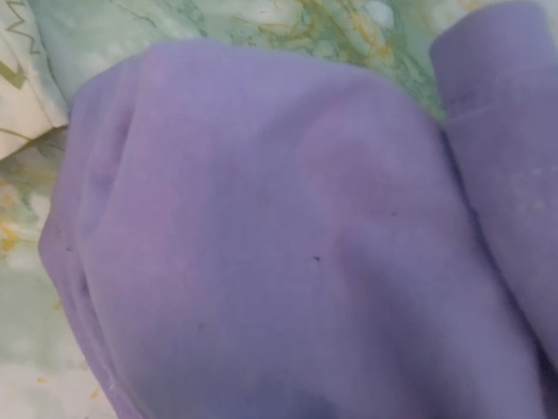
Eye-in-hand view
Seen from the camera, the surface at [318, 170] lies at a depth of 10 centimetres.
Ranking the surface at [8, 138] and the surface at [405, 47] by depth, the farther comes out as the surface at [405, 47].
The surface at [334, 146] has a depth from the camera of 10 centimetres.
From the viewpoint of this photo, the surface at [487, 383] is 9 centimetres away.
The camera is separated from the surface at [540, 271] by 9 centimetres.
The camera's distance to the surface at [324, 411] comes out to 9 centimetres.
The distance separating the surface at [334, 146] and the surface at [487, 383] is roughly 6 centimetres.
